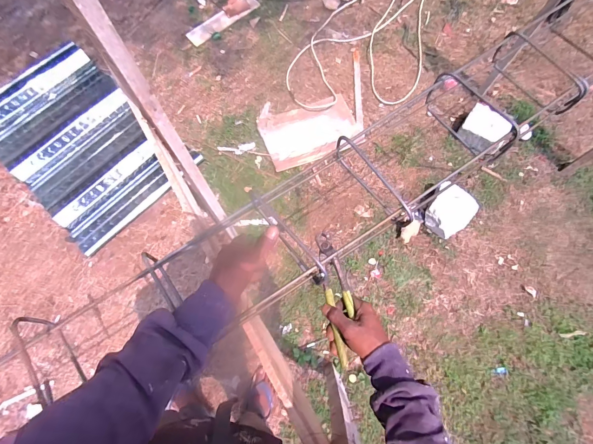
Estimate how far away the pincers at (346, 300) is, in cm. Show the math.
Edge pixels: (321, 232), (346, 371)
Physical size ≈ 23.3 cm
Size in the image = sqrt((346 - 321)^2 + (371 - 232)^2) = 141 px
Focal length ≈ 320 px
Distance = focal length * physical size / size in the image = 320 * 23.3 / 141 = 52.9 cm
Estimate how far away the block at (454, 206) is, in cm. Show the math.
Edge pixels: (464, 190), (436, 235)
Physical size ≈ 24.1 cm
Size in the image = sqrt((464 - 436)^2 + (235 - 190)^2) = 53 px
Distance = focal length * physical size / size in the image = 320 * 24.1 / 53 = 145.5 cm
